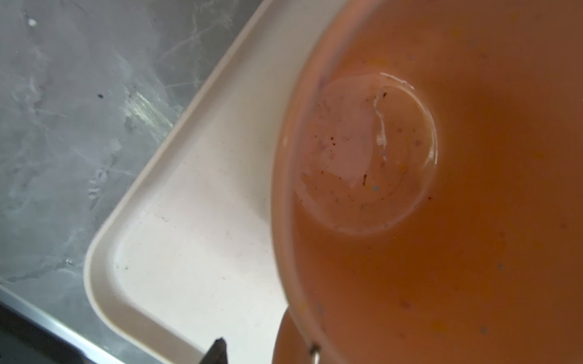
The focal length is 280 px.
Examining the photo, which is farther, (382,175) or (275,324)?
(275,324)

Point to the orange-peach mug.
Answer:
[491, 209]

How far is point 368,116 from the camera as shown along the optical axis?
0.130m

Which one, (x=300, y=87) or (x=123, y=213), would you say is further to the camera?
(x=123, y=213)

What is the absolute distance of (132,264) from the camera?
145 millimetres

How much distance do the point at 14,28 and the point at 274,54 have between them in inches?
4.42

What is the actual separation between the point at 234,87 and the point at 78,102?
0.073 m

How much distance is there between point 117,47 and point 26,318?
5.61 inches

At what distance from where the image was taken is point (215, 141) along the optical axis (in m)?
0.137

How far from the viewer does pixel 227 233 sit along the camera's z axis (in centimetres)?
14.6

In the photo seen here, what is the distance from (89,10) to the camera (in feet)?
0.417

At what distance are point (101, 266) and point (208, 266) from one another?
0.167 feet

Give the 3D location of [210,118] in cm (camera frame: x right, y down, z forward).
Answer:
(-3.8, -2.8, 13.4)

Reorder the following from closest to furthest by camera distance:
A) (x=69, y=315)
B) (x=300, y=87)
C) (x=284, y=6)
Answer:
(x=300, y=87) < (x=284, y=6) < (x=69, y=315)

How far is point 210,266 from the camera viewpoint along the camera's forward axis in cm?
14.9

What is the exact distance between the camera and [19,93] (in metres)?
0.131

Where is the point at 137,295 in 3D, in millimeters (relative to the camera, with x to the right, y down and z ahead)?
(-81, 56, 149)

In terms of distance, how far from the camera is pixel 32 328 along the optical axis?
0.150 metres
